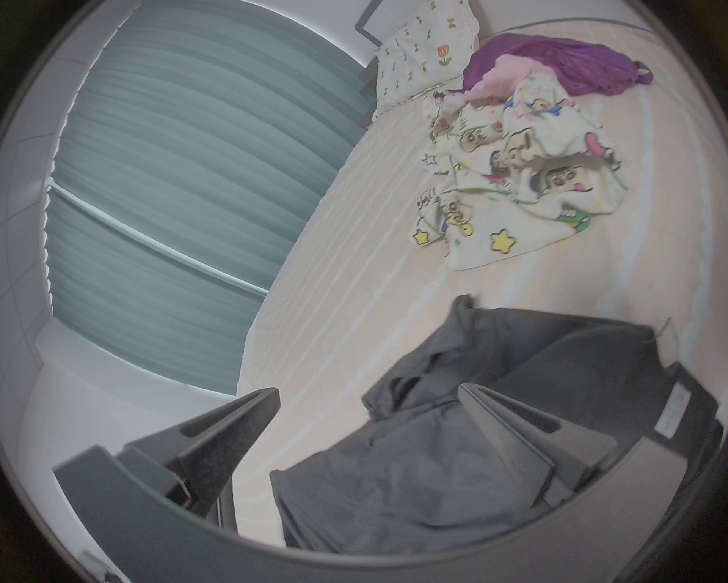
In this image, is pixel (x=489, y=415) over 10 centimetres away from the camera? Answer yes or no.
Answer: no
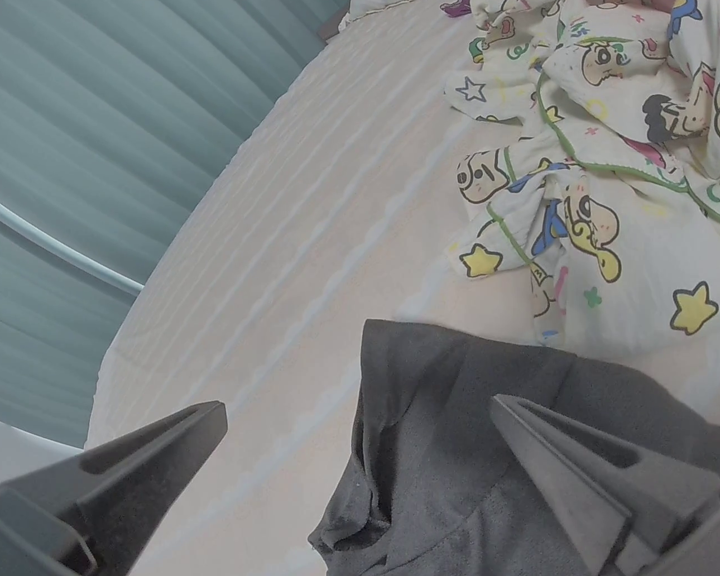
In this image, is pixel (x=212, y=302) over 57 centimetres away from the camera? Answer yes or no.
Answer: no
